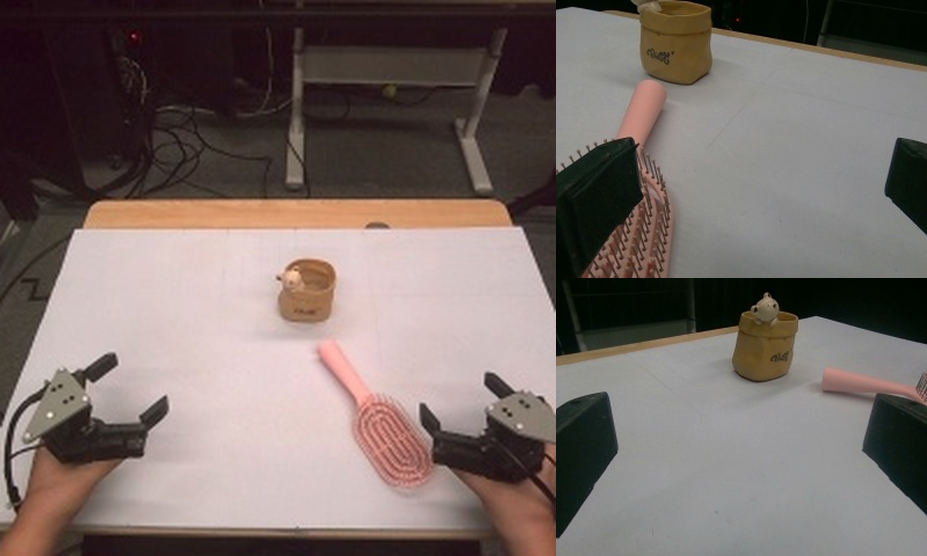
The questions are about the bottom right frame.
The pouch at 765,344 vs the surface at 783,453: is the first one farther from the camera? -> Yes.
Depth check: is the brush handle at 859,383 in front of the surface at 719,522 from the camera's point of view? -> No.
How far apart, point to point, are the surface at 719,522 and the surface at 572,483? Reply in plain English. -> My estimate is 0.114 m.
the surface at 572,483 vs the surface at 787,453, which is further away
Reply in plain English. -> Probably the surface at 787,453.
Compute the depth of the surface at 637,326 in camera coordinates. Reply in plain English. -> Looks like 1.629 m.
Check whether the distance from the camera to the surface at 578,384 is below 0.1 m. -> No.
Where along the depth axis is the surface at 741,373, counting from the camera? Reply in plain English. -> Depth: 0.337 m.
